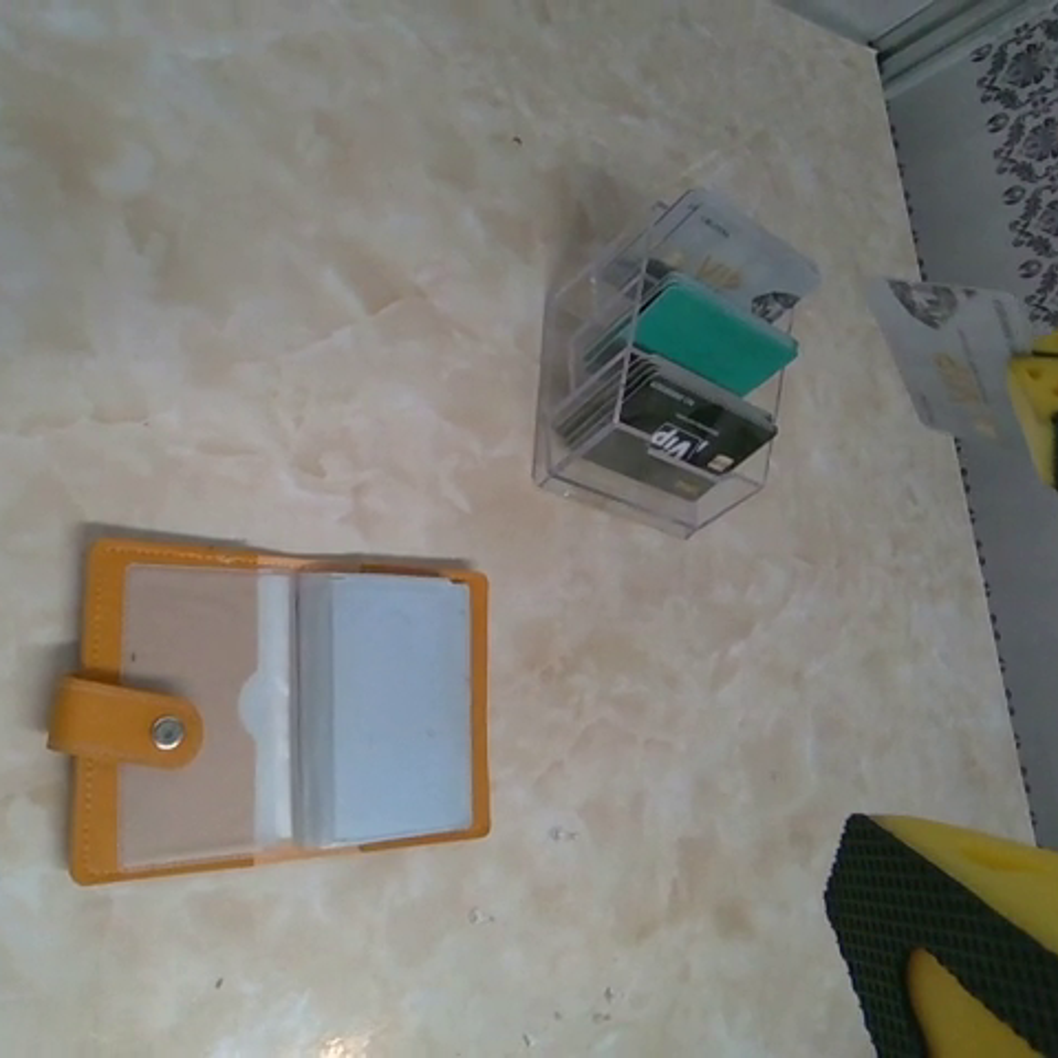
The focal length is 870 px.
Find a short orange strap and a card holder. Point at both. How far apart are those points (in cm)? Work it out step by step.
Short orange strap: at (104, 721), depth ≈ 25.4 cm
Card holder: at (263, 706), depth ≈ 28.9 cm
Gap in the image plane ≈ 4.1 cm
Depth gap = 28.9 − 25.4 = 3.5 cm
Total distance = √(gap in the image plane² + depth gap²) = √(4.1² + 3.5²) = 5.4 cm
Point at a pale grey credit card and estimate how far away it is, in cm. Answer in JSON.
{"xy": [953, 336], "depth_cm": 28.3}
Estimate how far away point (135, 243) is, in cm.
30.3
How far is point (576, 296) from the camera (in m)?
0.41
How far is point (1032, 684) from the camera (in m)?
0.66
